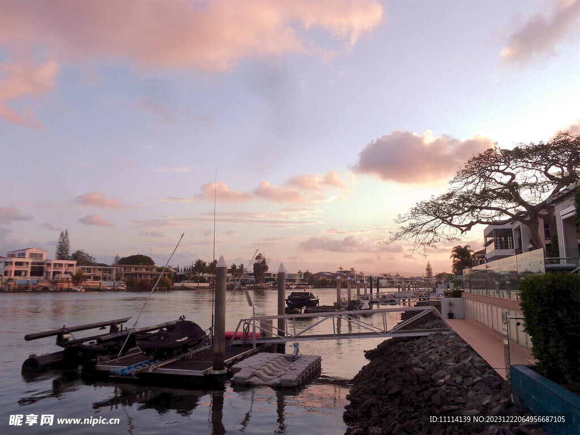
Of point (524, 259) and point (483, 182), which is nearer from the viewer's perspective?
point (524, 259)

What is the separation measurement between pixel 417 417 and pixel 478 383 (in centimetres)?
217

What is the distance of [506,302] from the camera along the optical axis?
1549cm

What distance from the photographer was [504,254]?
62.5 meters

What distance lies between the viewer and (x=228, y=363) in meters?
18.0

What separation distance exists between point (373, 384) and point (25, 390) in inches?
588

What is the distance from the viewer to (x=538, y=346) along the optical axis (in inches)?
340

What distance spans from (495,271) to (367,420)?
1150cm

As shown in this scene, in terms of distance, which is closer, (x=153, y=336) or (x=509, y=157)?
(x=153, y=336)

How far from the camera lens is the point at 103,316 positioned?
53.3m

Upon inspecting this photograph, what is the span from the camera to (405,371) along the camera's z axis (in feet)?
47.4

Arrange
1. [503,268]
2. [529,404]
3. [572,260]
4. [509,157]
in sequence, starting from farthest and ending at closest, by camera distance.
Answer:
[509,157], [503,268], [572,260], [529,404]

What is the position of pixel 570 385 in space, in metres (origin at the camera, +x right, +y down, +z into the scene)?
(5.66, 3.39, 7.89)

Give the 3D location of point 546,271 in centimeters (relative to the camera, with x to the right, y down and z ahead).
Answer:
(840, 175, 1280)

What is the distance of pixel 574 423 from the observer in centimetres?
654

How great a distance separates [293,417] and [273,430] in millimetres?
1179

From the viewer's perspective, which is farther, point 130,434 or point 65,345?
point 65,345

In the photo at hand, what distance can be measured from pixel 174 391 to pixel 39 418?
15.0ft

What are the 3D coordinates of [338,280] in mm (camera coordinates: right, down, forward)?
(6845, 8744, 54688)

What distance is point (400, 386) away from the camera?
1266 centimetres

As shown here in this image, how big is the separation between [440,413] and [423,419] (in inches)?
17.9

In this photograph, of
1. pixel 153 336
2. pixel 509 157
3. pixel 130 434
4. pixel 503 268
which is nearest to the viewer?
pixel 130 434

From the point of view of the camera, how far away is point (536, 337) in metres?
8.72
